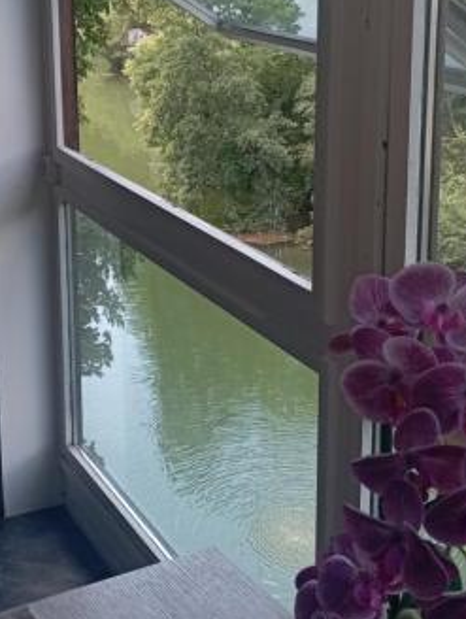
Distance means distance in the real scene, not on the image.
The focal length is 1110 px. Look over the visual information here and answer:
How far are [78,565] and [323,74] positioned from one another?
65.6 inches

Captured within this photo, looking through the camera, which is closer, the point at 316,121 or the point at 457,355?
the point at 457,355

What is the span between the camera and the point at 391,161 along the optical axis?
4.55ft

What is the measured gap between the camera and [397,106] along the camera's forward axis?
4.45ft

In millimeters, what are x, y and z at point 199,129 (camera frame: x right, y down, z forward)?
(-63, -336, 2054)

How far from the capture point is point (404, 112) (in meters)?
1.35

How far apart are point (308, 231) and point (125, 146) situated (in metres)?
0.80

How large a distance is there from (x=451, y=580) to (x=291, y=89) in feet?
3.28

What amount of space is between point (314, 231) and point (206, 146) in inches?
18.7

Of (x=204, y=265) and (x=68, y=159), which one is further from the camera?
(x=68, y=159)

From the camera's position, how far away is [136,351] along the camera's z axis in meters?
2.56

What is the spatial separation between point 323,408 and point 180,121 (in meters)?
0.72

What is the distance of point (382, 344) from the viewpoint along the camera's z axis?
86 centimetres

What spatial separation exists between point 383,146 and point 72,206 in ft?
4.61

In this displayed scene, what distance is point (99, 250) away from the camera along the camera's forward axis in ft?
8.65

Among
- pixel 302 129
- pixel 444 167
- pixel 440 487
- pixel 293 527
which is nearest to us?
pixel 440 487

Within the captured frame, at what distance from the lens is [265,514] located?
2.11 metres

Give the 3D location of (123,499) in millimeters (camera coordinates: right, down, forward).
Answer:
(-266, 453, 2726)

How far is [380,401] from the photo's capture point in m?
0.85

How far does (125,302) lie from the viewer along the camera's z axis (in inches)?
100

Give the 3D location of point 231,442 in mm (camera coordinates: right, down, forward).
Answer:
(-5, 254, 2190)

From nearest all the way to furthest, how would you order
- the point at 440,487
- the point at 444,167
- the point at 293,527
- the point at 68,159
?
the point at 440,487 < the point at 444,167 < the point at 293,527 < the point at 68,159

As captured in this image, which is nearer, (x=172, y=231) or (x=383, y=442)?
(x=383, y=442)
